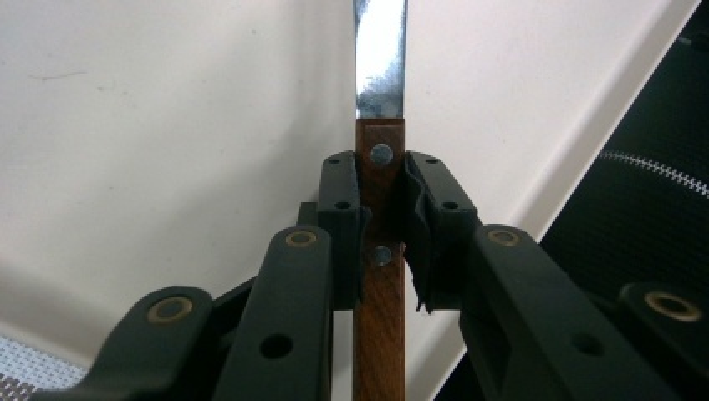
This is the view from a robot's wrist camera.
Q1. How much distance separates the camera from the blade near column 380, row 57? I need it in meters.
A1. 0.094 meters, roughly.

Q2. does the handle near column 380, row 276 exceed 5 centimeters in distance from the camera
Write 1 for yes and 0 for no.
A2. 1

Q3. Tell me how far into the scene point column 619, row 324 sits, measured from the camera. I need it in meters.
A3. It's about 0.062 meters away.

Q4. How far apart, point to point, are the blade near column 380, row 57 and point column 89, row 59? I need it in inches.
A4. About 2.8 inches.

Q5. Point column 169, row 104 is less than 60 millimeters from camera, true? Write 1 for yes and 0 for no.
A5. 0

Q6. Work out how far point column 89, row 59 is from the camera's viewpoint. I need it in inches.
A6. Roughly 3.5 inches from the viewpoint.

